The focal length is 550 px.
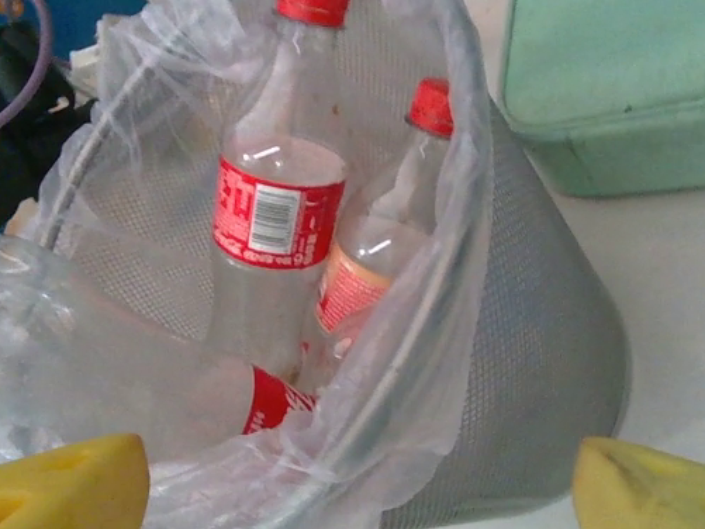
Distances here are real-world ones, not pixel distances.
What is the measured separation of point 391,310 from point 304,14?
14.6cm

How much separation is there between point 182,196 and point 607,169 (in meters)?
0.28

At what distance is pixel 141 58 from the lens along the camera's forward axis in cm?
28.9

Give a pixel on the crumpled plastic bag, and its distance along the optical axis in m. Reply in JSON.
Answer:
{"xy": [216, 501], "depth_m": 0.142}

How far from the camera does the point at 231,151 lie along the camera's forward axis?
25.2 cm

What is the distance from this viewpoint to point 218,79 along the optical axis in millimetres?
287

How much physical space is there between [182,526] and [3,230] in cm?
38.5

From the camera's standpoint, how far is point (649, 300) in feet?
1.20

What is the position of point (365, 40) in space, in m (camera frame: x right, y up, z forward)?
(0.006, 0.097, 0.238)

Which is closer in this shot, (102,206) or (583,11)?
(102,206)

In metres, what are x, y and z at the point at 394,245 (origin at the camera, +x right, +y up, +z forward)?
(0.020, 0.009, 0.257)

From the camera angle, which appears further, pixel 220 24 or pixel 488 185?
pixel 220 24

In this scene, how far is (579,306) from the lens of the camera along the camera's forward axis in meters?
0.28

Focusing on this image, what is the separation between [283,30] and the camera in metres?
0.23

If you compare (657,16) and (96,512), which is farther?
(657,16)

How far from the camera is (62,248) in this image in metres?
0.31

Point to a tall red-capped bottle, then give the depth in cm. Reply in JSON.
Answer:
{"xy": [279, 196], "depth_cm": 24.8}

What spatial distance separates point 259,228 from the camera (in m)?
0.26
